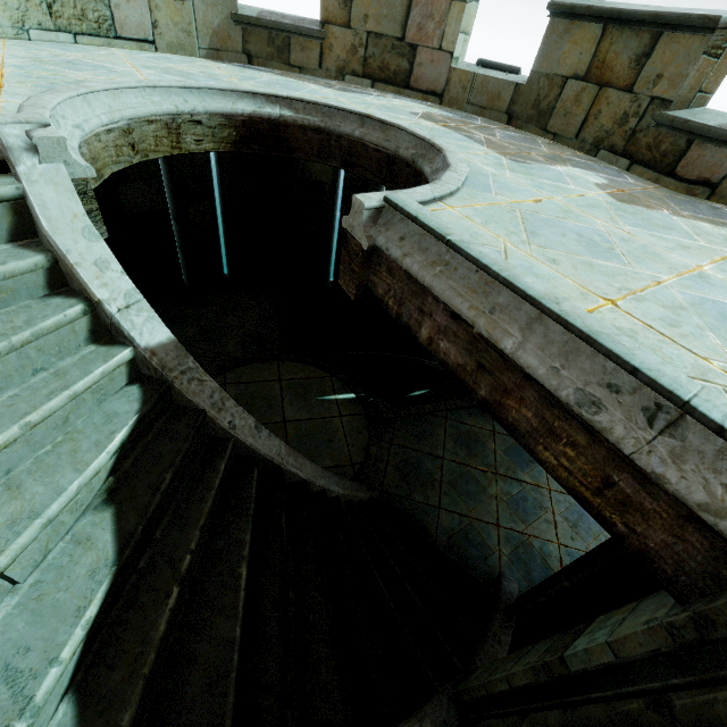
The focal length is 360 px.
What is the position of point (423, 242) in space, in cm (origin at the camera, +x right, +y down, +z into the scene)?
(34, -70, 210)

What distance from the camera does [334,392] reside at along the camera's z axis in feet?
23.3

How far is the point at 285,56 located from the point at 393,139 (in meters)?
3.78

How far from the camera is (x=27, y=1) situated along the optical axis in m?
4.58

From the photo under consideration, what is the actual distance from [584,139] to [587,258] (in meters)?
4.01

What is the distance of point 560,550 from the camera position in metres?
5.52

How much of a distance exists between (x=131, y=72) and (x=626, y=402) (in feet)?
19.5

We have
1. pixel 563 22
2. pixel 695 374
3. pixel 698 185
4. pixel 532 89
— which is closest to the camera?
pixel 695 374

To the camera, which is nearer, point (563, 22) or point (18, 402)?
point (18, 402)

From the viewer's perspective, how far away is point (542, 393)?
165 cm

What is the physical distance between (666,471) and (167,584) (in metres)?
2.66

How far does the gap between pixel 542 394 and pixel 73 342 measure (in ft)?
9.27

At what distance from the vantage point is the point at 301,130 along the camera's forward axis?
15.2 ft

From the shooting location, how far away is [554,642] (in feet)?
7.23

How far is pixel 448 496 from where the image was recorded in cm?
587

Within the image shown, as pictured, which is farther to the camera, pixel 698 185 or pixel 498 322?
pixel 698 185

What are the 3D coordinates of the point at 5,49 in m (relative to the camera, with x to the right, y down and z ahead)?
(-4.06, -3.55, 4.11)

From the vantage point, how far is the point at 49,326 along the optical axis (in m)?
2.20

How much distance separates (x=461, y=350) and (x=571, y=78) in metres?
5.35

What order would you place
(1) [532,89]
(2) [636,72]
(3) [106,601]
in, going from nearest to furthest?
(3) [106,601]
(2) [636,72]
(1) [532,89]

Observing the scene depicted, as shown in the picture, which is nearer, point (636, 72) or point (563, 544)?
point (636, 72)

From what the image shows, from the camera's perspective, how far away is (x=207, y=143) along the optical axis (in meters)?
4.43

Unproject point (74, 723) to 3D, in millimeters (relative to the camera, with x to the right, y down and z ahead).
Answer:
(-1415, 1760, 1779)
